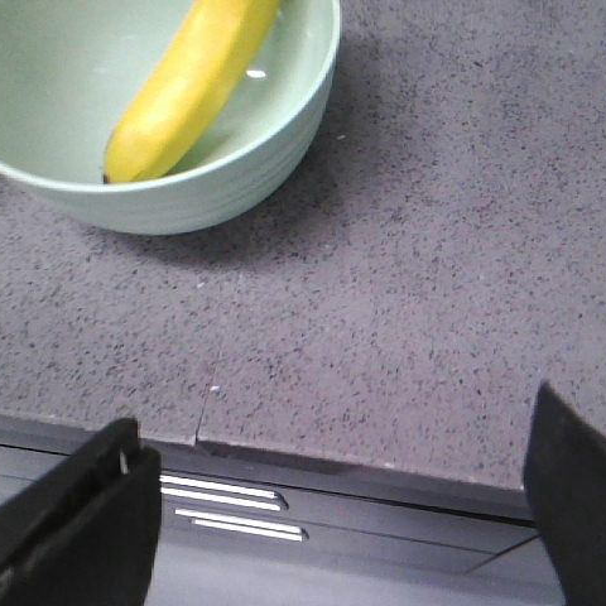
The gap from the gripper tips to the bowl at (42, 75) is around three hundred thirty-three millimetres.
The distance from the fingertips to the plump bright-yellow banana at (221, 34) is two hundred seventy-six millimetres.
